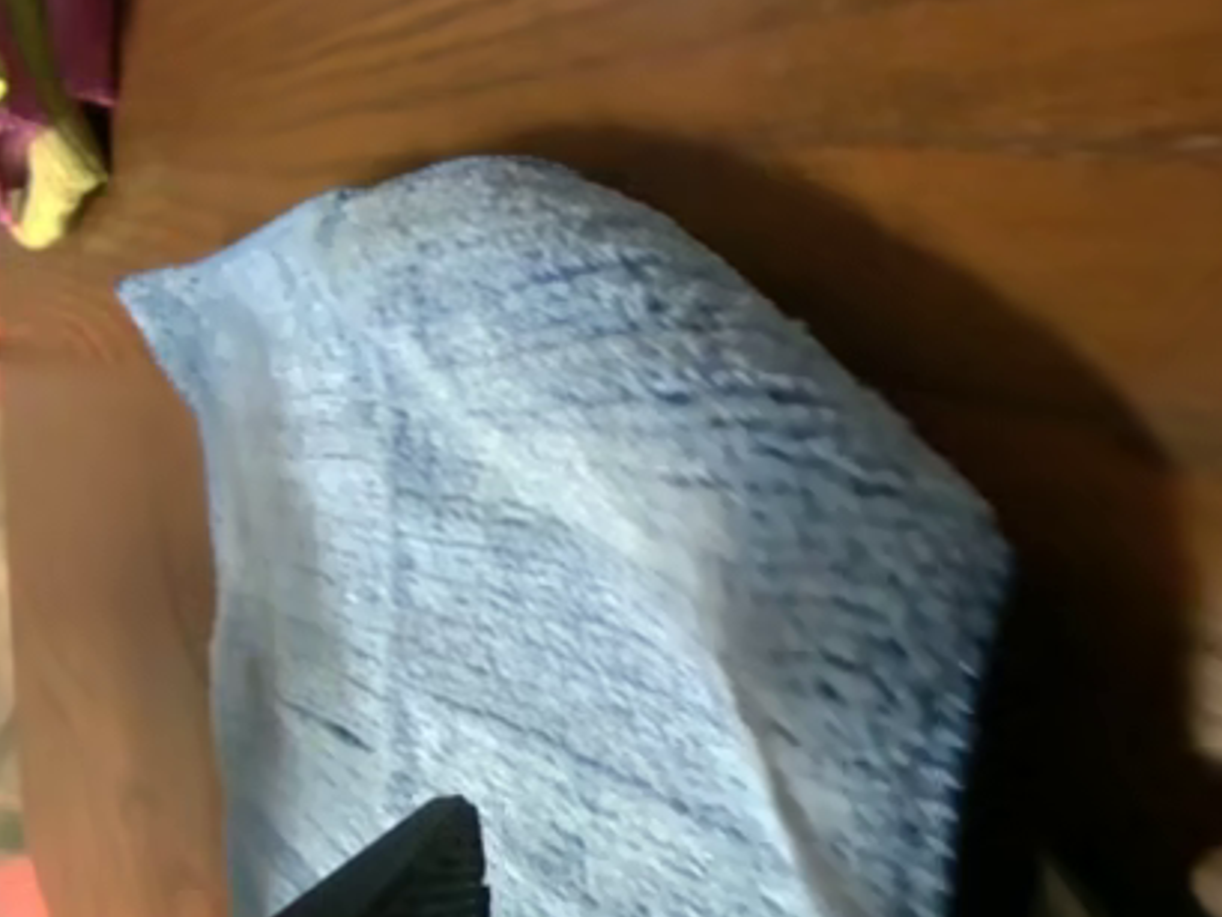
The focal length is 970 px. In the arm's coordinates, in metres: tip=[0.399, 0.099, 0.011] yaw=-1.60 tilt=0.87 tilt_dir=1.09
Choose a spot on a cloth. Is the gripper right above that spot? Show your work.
Cloth: at (703, 763)
Going straight down, the gripper lands at: (780, 852)
Offset right in the picture ~ -0.029 m
Offset up in the picture ~ -0.002 m
Picture right, in the arm's axes = (cos(yaw), sin(yaw)) = (cos(-1.60), sin(-1.60)) = (-0.029, -1.000)
Picture up, in the arm's axes = (-sin(yaw), cos(yaw)) = (1.000, -0.029)
Move = offset right * picture right + offset up * picture up = -0.029 * (-0.029, -1.000) + (-0.002) * (1.000, -0.029) = (-0.001, 0.029) m
Target = tip + move = (0.399, 0.099) + (-0.001, 0.029) = (0.398, 0.128) m
Distance to move = sqrt((-0.001)**2 + 0.029**2) = 0.029 m
Lined up (within 0.02 m)? 0.029 >= 0.02, so no
